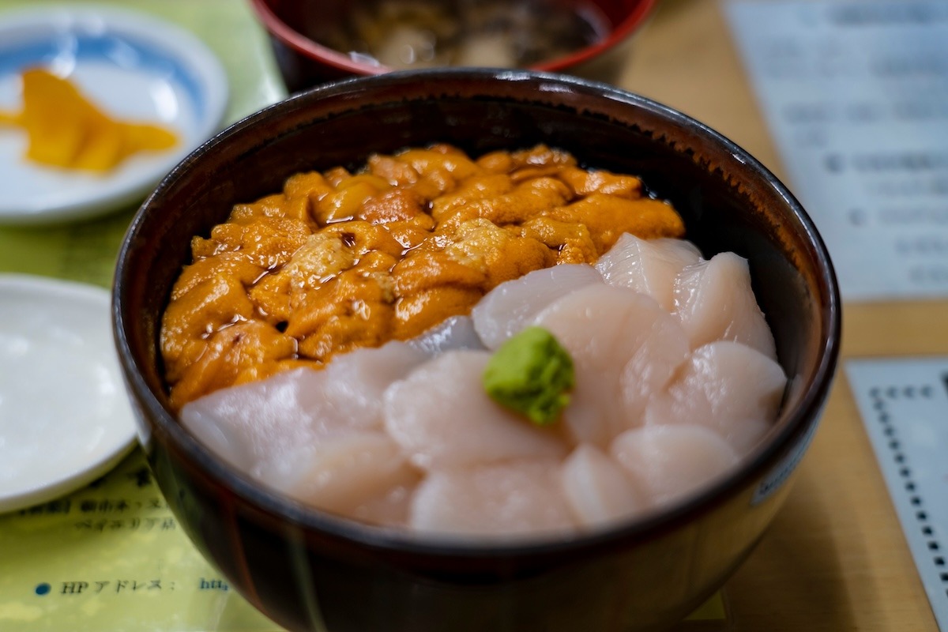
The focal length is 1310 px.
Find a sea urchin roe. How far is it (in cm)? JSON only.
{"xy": [385, 254], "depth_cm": 31.2}
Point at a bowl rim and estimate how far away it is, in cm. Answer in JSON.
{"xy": [430, 545], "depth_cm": 23.1}
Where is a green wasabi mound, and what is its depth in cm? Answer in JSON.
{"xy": [531, 375], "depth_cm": 25.8}
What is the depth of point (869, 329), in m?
0.400
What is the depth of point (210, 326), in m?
0.302
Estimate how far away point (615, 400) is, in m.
0.276
